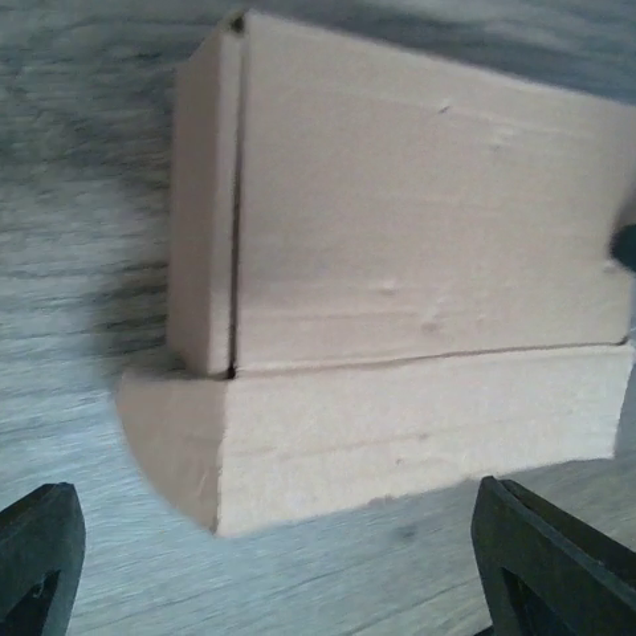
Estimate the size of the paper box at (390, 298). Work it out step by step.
Physical size ≈ 13.6 cm
Opposite edges: (354, 504), (434, 57)
Size in pixels = sqrt((434 - 354)^2 + (504 - 57)^2) = 454 px
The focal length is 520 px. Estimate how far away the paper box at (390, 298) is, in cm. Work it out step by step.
Distance from the camera = focal length * physical size / size in pixels = 520 * 13.6 / 454 = 15.6 cm
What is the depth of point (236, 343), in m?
0.137
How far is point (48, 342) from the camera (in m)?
0.169
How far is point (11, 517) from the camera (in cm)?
7.8
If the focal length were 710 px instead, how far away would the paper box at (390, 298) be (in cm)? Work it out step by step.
Distance from the camera = focal length * physical size / size in pixels = 710 * 13.6 / 454 = 21.3 cm
